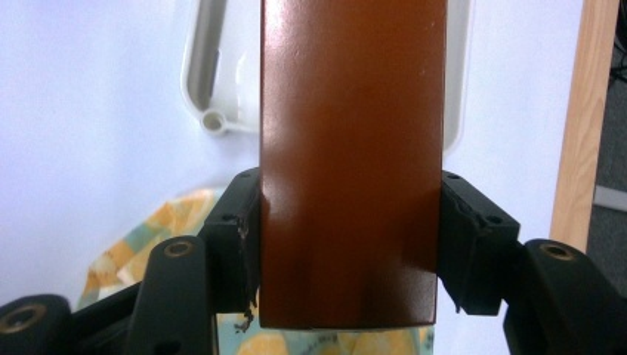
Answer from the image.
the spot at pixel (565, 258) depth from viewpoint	0.061m
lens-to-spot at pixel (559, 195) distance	0.335m
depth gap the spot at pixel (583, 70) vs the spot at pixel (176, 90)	0.107m
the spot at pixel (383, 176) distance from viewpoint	0.079m
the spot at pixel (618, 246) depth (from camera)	1.176m
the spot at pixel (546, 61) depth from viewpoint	0.317m
